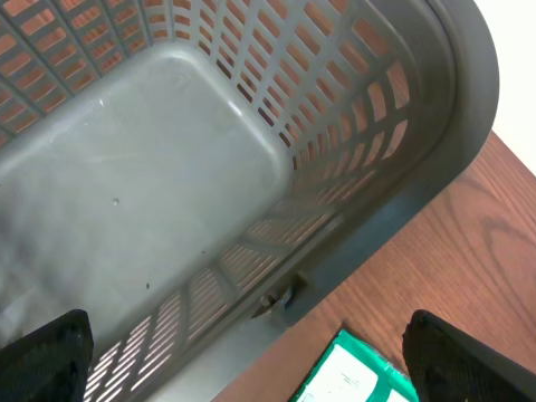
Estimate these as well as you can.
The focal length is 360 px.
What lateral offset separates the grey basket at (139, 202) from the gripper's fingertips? left 12.1 cm
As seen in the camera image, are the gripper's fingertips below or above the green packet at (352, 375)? above
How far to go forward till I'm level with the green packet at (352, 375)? 20.9 cm
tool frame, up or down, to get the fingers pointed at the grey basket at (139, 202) down
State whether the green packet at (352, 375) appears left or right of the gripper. right
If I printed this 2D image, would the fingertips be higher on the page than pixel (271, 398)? yes
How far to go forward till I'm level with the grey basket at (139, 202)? 29.3 cm
